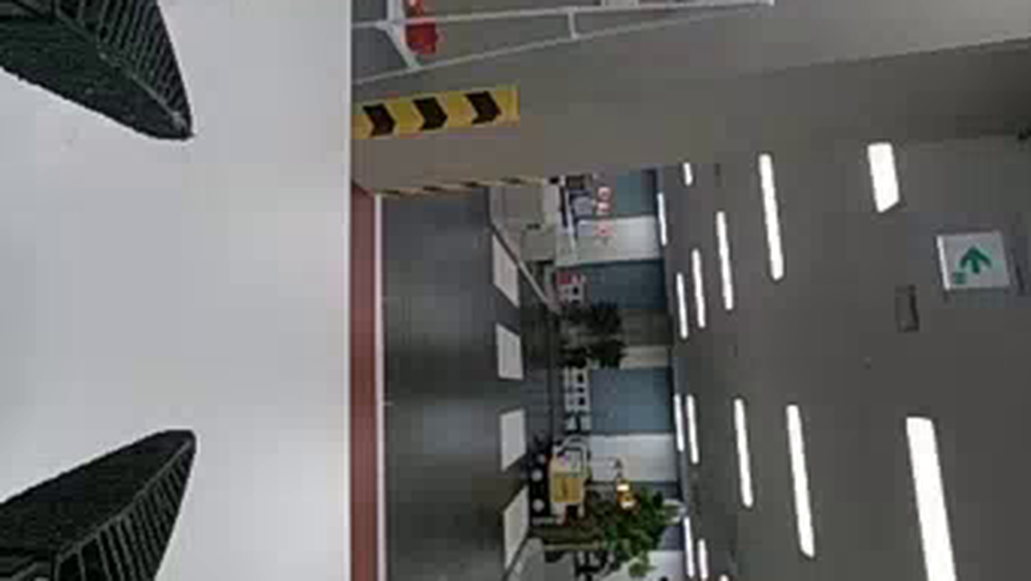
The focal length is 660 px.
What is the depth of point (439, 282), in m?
4.500
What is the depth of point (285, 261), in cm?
50.4
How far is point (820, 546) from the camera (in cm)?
528.9
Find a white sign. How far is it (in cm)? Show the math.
Pixel: (972, 252)
Opposite edges: (972, 233), (976, 287)
Span in pixels = √((976 − 972)² + (287 − 233)²) = 54 px
Physical span ≈ 22.0 cm
Distance = focal length × physical span / span in pixels = 660 × 22.0 / 54 = 268.9 cm
